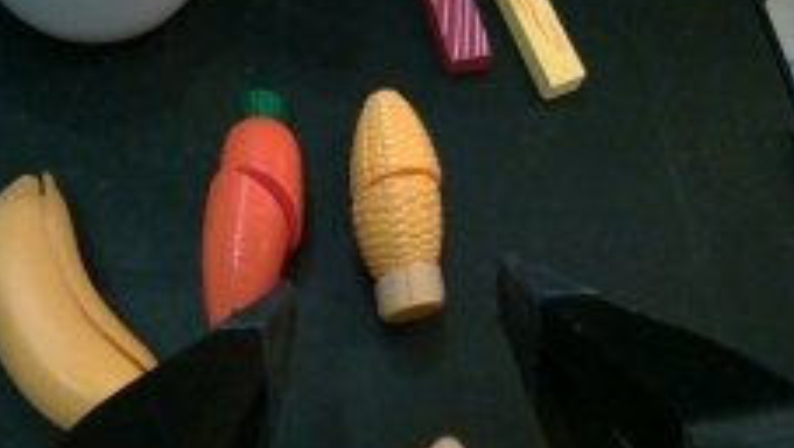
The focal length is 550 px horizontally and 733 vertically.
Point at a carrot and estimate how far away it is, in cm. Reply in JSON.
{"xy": [257, 201], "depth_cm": 21.2}
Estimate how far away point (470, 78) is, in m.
0.299
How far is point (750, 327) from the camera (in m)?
0.284
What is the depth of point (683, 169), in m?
0.311
